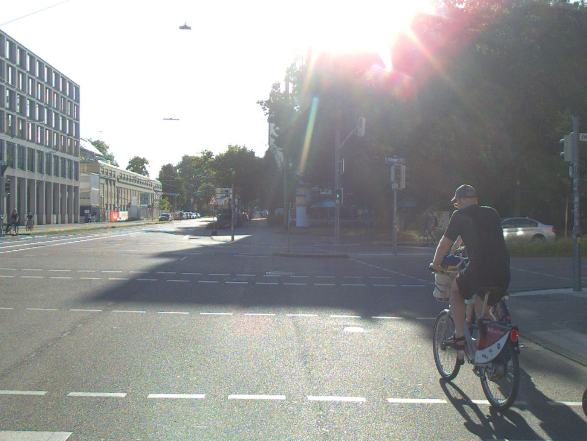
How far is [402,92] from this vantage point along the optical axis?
43.2 meters

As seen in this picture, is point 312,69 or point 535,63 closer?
point 535,63

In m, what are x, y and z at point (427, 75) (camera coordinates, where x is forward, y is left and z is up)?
(44.66, -8.70, 8.94)

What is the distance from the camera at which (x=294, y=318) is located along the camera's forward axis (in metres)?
10.7

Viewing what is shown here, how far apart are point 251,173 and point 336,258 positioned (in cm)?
5279

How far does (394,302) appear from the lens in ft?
42.4

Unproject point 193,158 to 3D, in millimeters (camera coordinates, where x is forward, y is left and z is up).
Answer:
(78829, 11484, 6774)

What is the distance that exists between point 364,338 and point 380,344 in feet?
1.80

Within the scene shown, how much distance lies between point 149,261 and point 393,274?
7.78 metres

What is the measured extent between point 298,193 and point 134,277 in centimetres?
5012

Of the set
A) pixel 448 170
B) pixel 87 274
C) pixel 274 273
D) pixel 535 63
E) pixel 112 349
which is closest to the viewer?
pixel 112 349

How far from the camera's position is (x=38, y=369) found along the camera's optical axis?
22.6ft

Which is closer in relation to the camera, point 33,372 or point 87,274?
point 33,372

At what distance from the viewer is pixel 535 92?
43.3 m

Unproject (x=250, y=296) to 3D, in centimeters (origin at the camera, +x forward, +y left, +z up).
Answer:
(1346, 84, -141)

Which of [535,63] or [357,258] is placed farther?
[535,63]

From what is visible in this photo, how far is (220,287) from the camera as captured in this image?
1505 cm

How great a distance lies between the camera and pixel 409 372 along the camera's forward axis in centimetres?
718

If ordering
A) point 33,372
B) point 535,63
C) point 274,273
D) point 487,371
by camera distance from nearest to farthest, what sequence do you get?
1. point 487,371
2. point 33,372
3. point 274,273
4. point 535,63

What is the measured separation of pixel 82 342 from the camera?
8414 millimetres

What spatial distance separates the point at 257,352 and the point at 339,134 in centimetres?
3655

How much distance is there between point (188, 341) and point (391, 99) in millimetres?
39697

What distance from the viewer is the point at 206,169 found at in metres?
78.8
